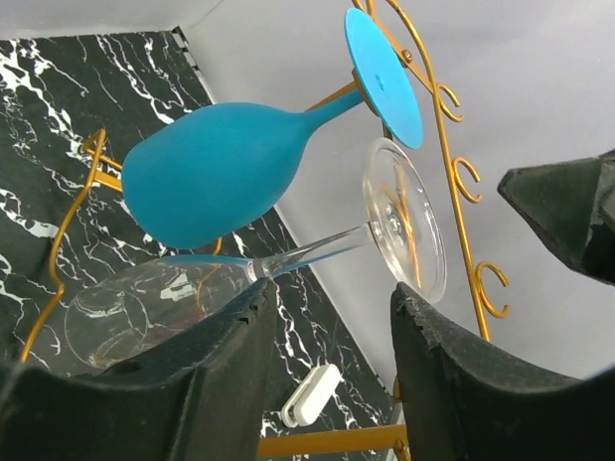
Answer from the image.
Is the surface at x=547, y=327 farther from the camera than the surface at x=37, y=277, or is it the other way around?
the surface at x=547, y=327
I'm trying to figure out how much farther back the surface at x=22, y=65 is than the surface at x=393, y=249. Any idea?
26.1 cm
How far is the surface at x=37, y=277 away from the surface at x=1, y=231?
4.6 cm
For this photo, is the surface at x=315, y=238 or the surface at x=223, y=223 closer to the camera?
the surface at x=223, y=223
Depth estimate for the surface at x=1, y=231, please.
37.1 cm
